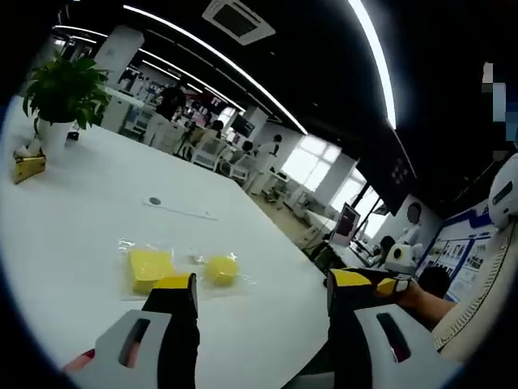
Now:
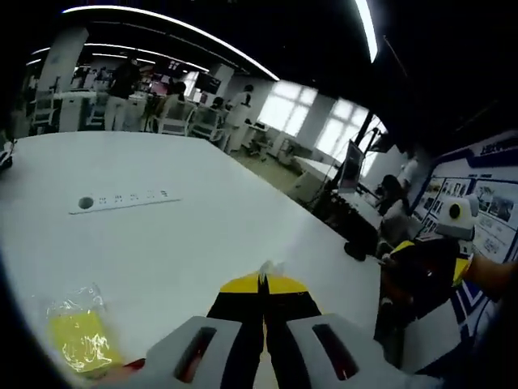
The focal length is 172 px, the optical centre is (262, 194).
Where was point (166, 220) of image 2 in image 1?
[207, 229]
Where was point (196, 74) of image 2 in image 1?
[232, 110]
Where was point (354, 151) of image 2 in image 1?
[348, 211]
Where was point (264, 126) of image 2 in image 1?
[286, 177]
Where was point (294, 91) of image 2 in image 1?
[319, 147]
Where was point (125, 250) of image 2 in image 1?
[182, 236]
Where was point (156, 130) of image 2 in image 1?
[189, 158]
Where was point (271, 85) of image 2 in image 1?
[299, 138]
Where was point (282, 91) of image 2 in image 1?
[308, 146]
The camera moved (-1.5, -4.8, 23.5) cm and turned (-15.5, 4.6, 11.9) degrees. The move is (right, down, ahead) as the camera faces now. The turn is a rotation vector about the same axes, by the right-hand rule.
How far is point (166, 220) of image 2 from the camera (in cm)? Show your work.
Match in image 1: (207, 229)
Lens distortion: too large to triangulate
Estimated depth ≈ 32.2 cm
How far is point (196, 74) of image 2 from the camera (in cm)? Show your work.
Match in image 1: (232, 110)
Lens distortion: too large to triangulate
Estimated depth ≈ 509.7 cm
